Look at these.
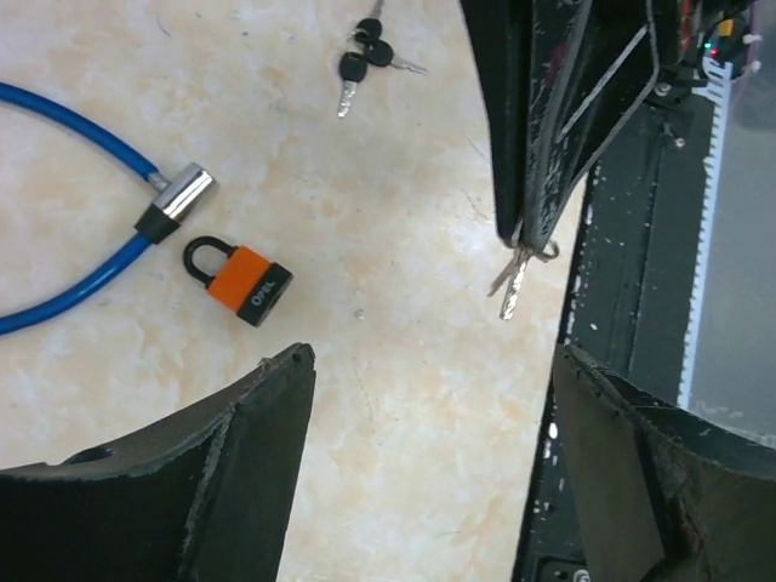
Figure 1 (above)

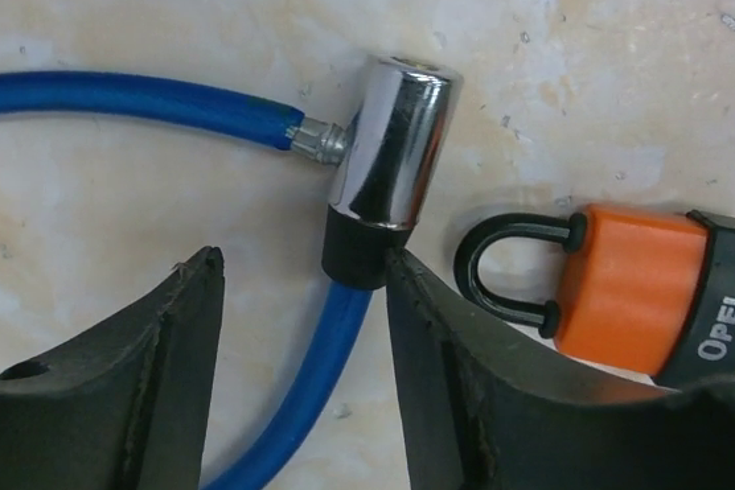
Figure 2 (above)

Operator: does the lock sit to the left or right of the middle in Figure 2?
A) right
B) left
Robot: A
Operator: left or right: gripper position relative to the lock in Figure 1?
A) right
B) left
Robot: A
